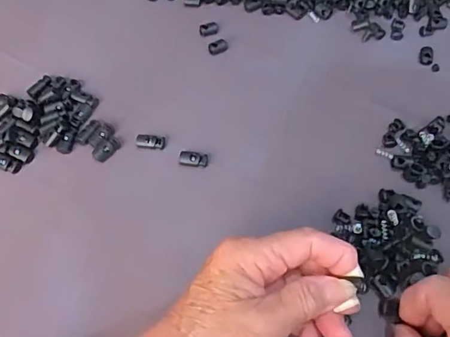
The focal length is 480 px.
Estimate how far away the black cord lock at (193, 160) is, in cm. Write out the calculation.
Edge pixels: (178, 157), (208, 160)
Physical size: about 2.2 cm
Size in pixels = sqrt((208 - 178)^2 + (160 - 157)^2) = 30 px
Distance from the camera = focal length * physical size / size in pixels = 480 * 2.2 / 30 = 35.2 cm
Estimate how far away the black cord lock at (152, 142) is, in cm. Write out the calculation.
Edge pixels: (135, 140), (166, 143)
Physical size: about 2.3 cm
Size in pixels = sqrt((166 - 135)^2 + (143 - 140)^2) = 31 px
Distance from the camera = focal length * physical size / size in pixels = 480 * 2.3 / 31 = 35.6 cm
